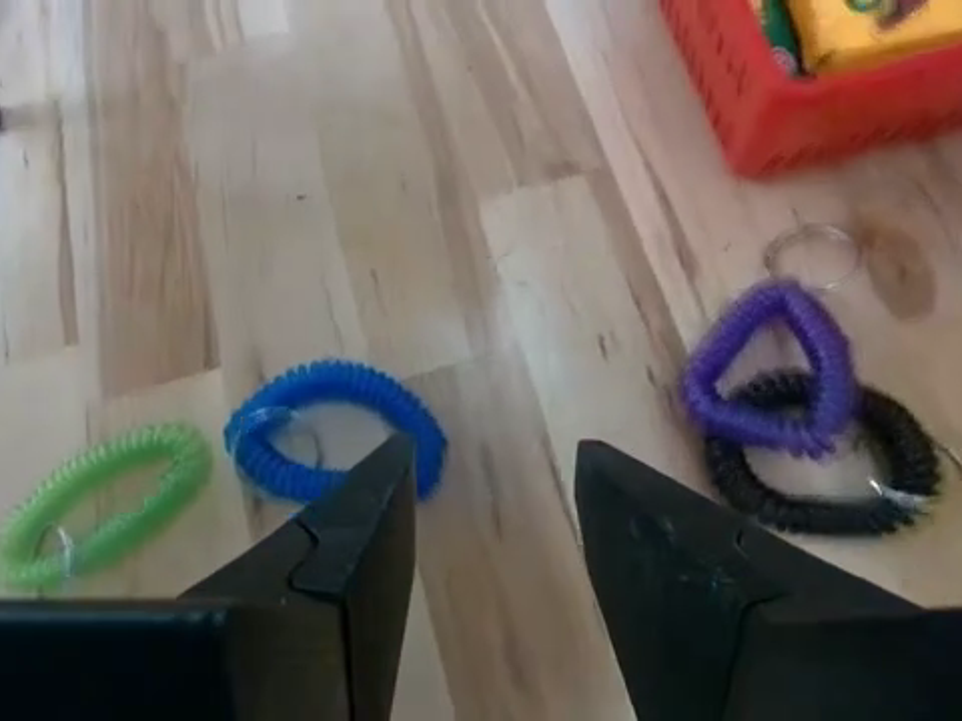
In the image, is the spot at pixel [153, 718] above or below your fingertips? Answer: Below.
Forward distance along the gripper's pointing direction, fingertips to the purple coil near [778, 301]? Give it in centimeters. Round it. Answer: 8 centimeters.
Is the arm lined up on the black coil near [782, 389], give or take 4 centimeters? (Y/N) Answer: N.
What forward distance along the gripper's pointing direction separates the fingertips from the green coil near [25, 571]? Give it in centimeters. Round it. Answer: 5 centimeters.
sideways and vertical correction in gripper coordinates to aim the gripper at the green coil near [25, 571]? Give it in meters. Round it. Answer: 0.13 meters to the left and 0.06 meters down.
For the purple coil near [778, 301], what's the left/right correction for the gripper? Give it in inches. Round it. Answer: 3 inches to the right.
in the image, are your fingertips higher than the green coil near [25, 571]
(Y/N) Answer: Y.
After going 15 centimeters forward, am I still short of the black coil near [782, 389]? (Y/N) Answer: N.
